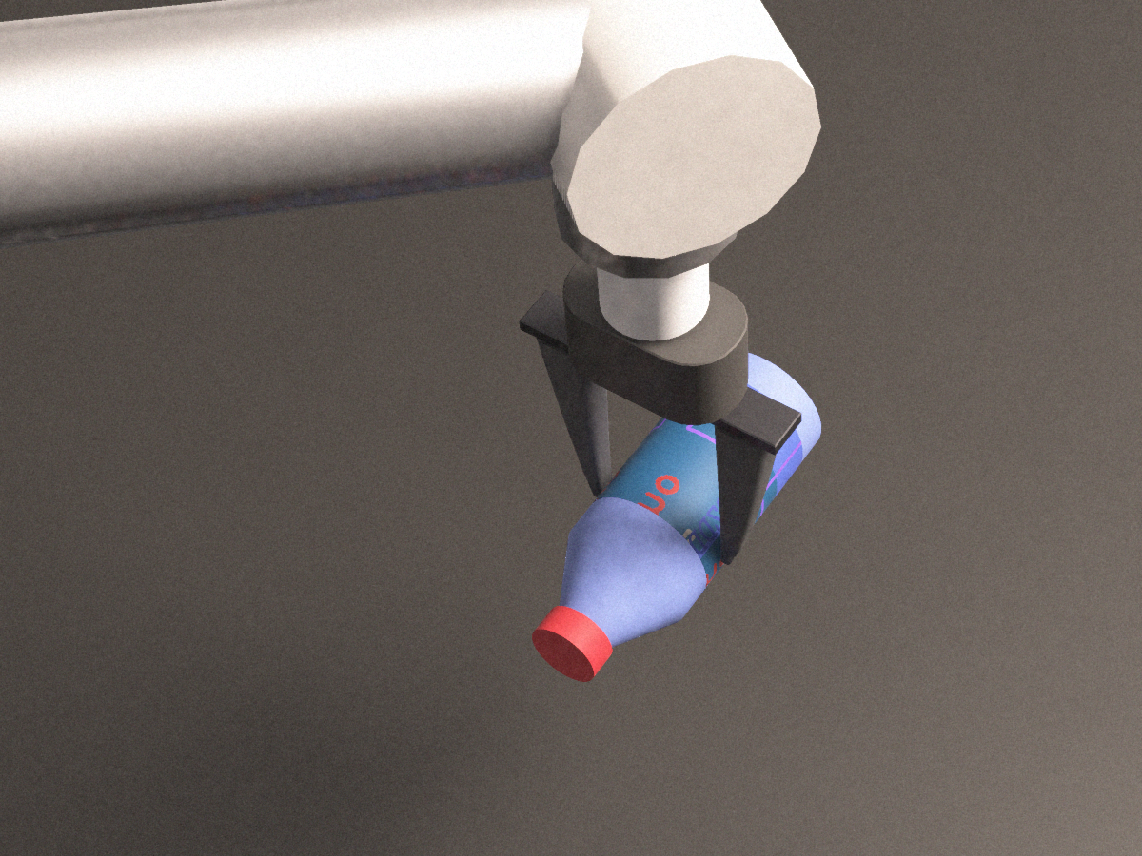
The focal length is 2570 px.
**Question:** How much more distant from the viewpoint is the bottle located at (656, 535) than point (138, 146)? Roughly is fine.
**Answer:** 27 cm

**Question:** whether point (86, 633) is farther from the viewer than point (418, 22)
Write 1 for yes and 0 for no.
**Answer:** 1

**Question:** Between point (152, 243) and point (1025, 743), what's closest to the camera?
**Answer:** point (1025, 743)

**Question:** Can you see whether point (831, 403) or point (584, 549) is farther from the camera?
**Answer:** point (831, 403)

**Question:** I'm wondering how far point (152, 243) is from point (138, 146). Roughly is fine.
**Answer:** 71 cm

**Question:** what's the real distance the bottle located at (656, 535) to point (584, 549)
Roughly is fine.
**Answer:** 3 cm

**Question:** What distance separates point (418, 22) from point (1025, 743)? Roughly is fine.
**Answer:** 61 cm

